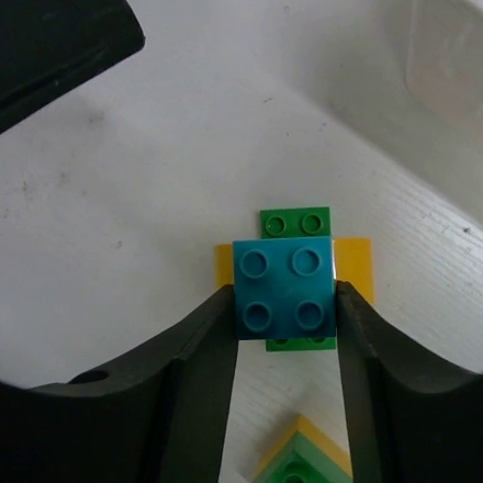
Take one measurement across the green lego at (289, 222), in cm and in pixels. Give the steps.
Real span ≈ 3.0 cm
Edge pixels: (261, 224), (329, 221)
Span in pixels = √((329 − 261)² + (224 − 221)²) = 68 px
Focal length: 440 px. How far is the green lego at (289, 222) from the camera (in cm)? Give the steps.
Depth = focal length × real span / span in pixels = 440 × 3.0 / 68 = 19.4 cm
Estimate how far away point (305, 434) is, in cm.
18.4
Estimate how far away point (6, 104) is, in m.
0.086
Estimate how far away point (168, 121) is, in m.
0.210
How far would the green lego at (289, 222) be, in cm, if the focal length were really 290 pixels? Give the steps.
Depth = focal length × real span / span in pixels = 290 × 3.0 / 68 = 12.8 cm
